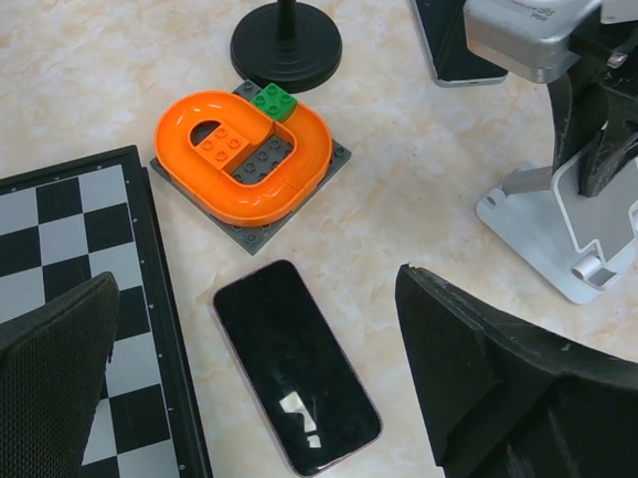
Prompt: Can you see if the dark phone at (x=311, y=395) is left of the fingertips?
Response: No

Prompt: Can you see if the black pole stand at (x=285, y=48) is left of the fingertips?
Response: No

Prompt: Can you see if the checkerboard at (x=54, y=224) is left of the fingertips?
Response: Yes

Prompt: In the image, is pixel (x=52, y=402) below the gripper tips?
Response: Yes.

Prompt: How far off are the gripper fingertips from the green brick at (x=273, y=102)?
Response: Distance is 30 cm.

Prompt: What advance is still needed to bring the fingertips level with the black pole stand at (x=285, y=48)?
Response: 35 cm from the fingertips.

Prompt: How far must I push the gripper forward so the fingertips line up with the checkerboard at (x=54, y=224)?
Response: About 15 cm.

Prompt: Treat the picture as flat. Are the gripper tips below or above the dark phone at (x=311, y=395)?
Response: In the picture, the gripper tips are above the dark phone at (x=311, y=395).

